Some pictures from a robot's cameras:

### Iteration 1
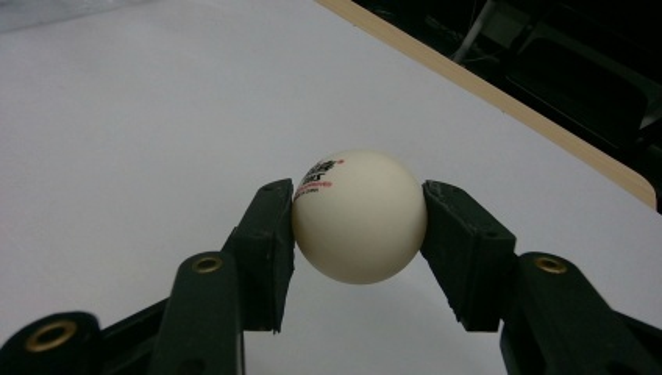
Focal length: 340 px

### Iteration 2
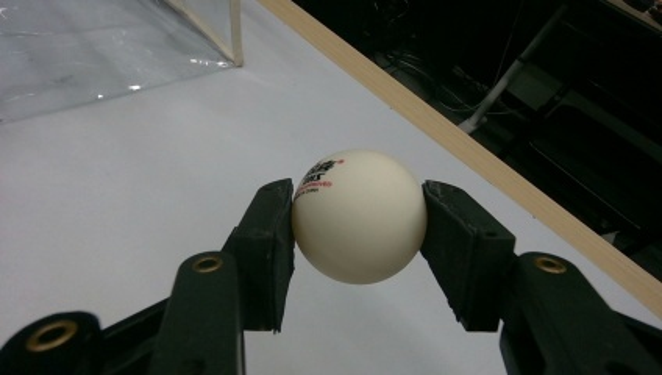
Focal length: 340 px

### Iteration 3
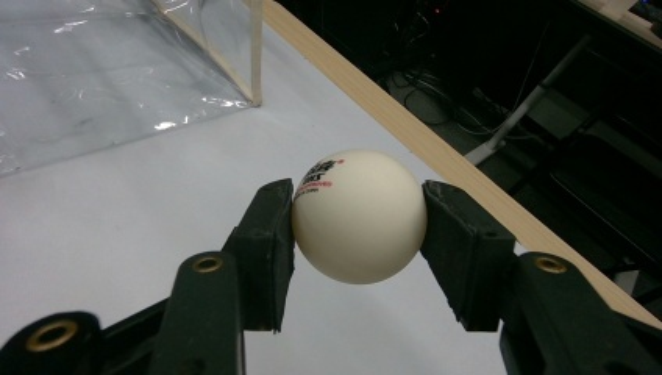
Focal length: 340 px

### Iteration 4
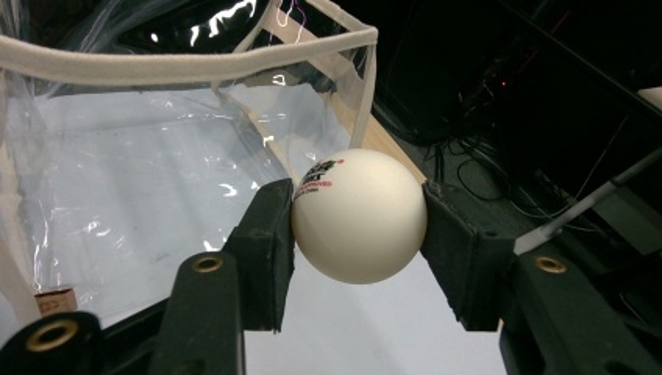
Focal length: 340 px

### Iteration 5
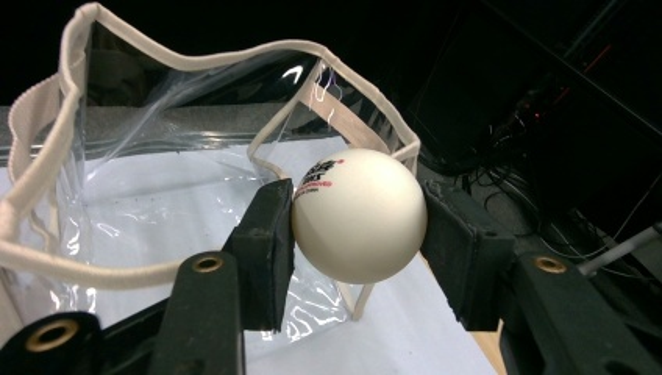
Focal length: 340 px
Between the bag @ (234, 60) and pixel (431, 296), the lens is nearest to the bag @ (234, 60).
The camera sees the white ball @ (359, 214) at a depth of 86 millimetres.
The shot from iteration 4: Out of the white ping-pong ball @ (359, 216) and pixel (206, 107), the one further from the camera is pixel (206, 107).
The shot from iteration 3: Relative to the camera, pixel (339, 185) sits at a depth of 88 millimetres.
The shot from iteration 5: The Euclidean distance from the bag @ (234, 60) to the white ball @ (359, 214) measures 229 millimetres.
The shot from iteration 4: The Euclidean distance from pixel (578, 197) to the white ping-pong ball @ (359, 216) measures 1827 millimetres.
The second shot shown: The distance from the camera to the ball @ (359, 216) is 85 millimetres.
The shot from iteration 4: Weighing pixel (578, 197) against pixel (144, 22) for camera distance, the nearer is pixel (144, 22).
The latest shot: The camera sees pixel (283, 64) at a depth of 334 millimetres.
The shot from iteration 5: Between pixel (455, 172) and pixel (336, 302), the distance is 1423 millimetres.
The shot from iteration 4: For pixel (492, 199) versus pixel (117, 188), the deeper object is pixel (492, 199).
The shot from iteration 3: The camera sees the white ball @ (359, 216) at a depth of 85 millimetres.
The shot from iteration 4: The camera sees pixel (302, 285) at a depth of 318 millimetres.
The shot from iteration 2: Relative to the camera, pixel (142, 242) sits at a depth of 226 millimetres.
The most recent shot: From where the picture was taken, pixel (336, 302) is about 358 millimetres away.
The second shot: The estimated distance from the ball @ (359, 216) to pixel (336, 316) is 170 millimetres.
